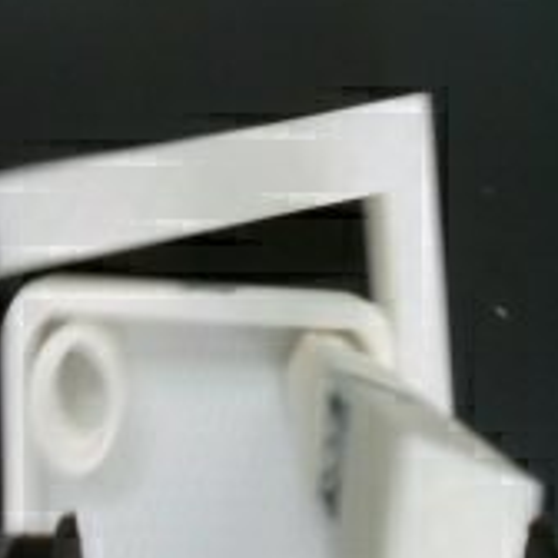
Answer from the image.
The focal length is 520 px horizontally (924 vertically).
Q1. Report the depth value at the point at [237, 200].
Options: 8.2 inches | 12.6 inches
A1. 8.2 inches

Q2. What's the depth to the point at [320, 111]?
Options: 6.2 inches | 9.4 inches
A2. 9.4 inches

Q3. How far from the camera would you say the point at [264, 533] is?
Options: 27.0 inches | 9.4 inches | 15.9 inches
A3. 9.4 inches

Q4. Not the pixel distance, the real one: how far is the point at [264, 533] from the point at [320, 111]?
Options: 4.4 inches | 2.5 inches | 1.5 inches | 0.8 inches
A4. 4.4 inches

